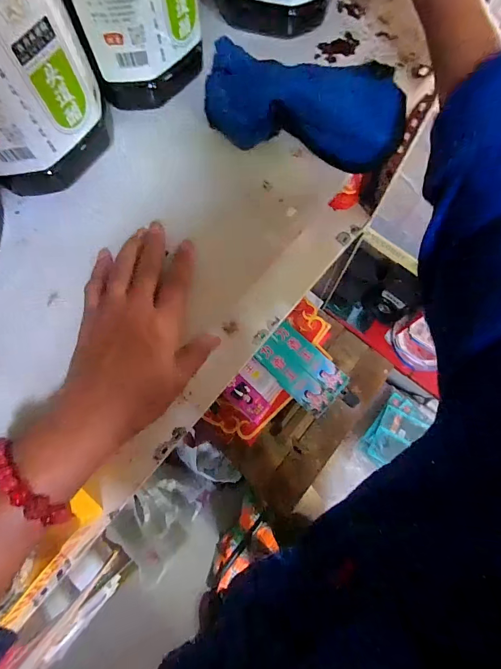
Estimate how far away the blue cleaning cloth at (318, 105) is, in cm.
32.1
